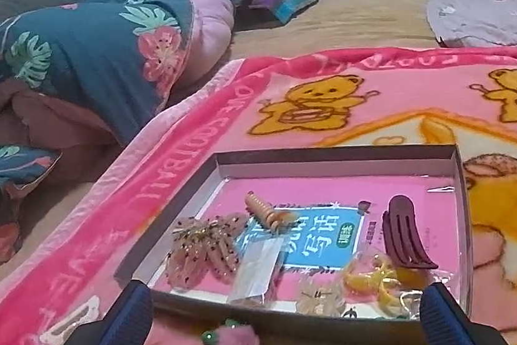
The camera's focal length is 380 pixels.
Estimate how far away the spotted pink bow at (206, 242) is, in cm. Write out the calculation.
Physical size ≈ 6.9 cm
Edge pixels: (198, 286), (211, 217)
Apparent size = √((211 − 198)² + (286 − 217)²) = 70 px
Depth = focal length × physical size / apparent size = 380 × 6.9 / 70 = 37.5 cm
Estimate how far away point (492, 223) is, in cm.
33.0
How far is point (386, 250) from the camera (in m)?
0.320
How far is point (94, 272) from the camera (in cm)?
40.3
